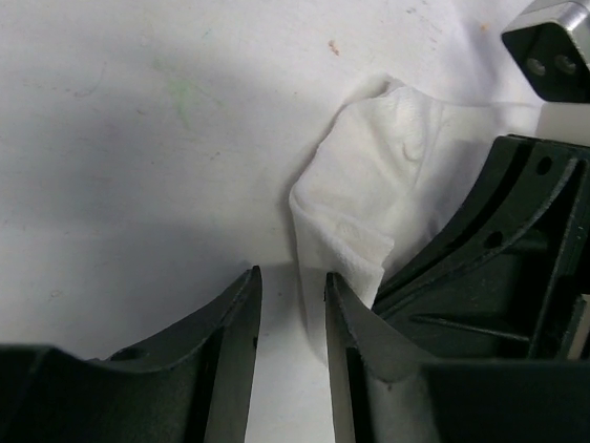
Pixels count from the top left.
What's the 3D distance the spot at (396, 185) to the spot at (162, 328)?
11.7 cm
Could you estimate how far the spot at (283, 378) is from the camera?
17.7 cm
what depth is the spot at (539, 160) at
15.1 cm
